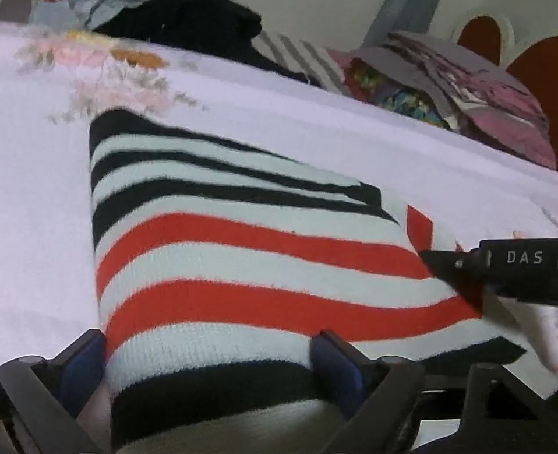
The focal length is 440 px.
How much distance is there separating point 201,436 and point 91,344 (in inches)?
1.67

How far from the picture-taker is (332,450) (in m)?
0.07

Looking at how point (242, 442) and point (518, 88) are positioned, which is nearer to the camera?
point (242, 442)

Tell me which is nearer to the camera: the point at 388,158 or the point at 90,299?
the point at 90,299

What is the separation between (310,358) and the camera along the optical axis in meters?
0.14

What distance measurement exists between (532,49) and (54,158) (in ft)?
6.17

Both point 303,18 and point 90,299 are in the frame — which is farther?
point 303,18

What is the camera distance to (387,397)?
0.278 ft

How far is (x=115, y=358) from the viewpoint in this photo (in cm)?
12.6

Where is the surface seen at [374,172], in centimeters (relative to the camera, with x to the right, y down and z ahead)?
(8.5, -4.8, 37.7)

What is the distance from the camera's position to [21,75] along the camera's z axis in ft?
0.94

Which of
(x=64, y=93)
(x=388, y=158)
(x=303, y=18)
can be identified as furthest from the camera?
(x=303, y=18)

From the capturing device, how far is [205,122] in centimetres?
33.3

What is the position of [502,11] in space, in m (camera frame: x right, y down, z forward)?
(1.113, -1.017, 1.708)

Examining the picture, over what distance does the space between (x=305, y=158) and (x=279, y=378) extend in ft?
0.80

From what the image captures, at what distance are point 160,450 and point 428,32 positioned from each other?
219.4 cm

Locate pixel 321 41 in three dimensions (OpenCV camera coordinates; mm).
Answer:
(208, -812, 1793)

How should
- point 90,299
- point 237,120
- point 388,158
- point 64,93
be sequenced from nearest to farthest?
point 90,299 → point 64,93 → point 237,120 → point 388,158

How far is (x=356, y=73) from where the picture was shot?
1.48 meters

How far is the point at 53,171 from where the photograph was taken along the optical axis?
229 millimetres

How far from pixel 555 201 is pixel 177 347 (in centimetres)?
61.5

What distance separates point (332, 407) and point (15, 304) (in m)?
0.14

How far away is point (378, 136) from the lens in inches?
17.30
